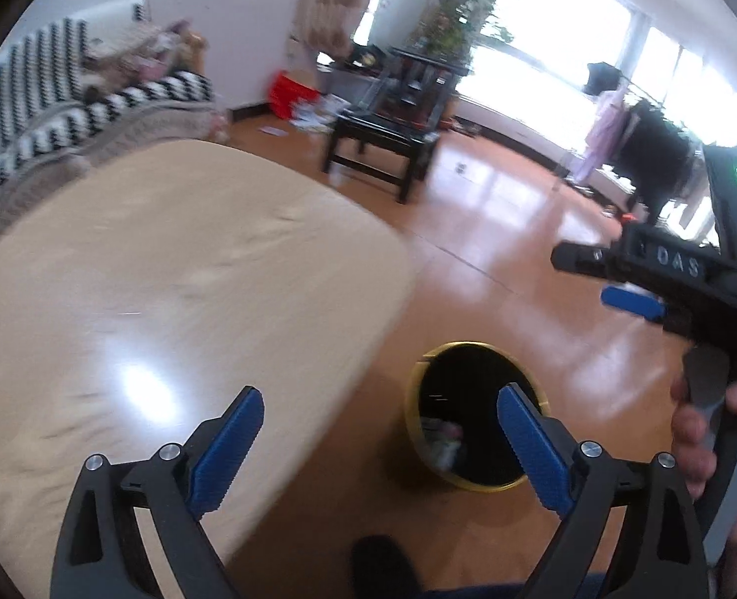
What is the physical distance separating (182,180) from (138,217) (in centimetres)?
8.6

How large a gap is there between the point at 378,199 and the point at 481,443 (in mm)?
1017

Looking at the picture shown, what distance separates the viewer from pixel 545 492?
0.204 ft

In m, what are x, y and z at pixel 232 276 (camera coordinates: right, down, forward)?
(-0.110, -0.019, 0.229)

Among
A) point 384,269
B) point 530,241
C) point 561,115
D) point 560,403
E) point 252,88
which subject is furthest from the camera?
point 561,115

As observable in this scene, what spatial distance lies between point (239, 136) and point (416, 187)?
105.8 centimetres

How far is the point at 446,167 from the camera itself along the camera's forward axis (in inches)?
67.29

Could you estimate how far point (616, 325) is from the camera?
1.09 metres

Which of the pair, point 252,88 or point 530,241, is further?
point 252,88

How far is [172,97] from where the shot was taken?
2.031 feet

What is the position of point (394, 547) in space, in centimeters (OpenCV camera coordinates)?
(4.4, 46.5, 43.2)

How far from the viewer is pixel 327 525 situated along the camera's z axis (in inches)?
17.99

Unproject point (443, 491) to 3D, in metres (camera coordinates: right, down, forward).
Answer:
(0.155, 0.406, 0.541)

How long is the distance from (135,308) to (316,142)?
1.64 metres

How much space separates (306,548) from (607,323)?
141.8cm

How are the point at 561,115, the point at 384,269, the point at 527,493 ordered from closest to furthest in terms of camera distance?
the point at 384,269 < the point at 527,493 < the point at 561,115

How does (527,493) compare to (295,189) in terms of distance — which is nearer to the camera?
(295,189)

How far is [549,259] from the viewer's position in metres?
1.28

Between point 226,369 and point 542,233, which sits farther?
point 542,233

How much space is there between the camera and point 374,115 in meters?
1.27

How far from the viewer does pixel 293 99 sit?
1.71 metres

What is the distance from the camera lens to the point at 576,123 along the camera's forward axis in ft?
6.88

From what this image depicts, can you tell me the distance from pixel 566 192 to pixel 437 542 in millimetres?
2811
